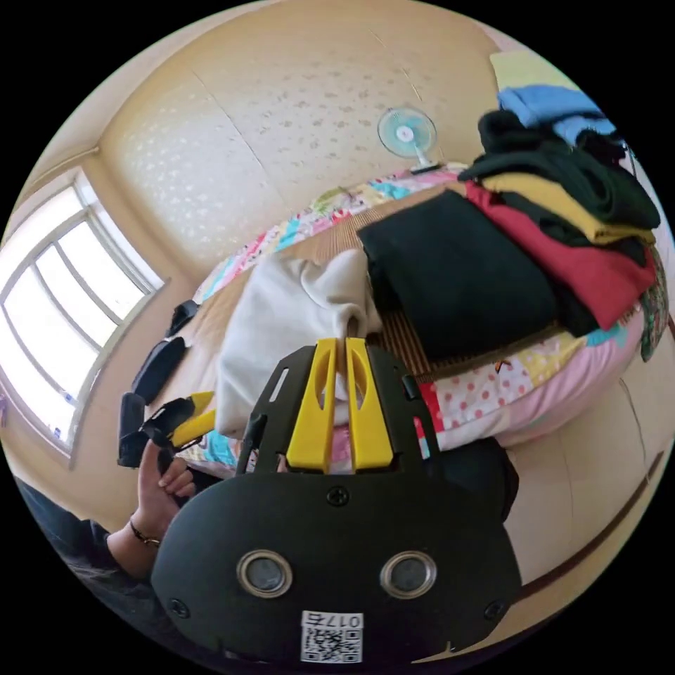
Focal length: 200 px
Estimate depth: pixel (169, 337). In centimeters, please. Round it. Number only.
93
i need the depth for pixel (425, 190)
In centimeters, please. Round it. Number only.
65
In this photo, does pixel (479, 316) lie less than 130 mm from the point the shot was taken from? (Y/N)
N
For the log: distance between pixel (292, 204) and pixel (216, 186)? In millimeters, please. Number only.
669
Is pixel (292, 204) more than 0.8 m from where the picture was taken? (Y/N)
Y
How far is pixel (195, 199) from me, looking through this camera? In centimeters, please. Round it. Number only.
113
